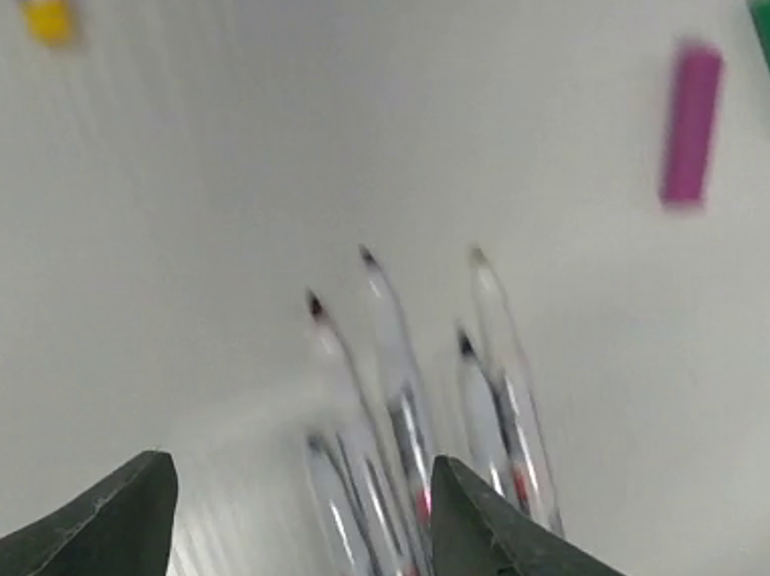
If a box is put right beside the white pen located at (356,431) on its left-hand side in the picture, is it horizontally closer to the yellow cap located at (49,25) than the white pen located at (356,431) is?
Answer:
yes
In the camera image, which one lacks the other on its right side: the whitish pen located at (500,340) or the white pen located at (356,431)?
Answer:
the whitish pen
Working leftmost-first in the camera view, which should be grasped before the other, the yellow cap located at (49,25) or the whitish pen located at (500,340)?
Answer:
the yellow cap
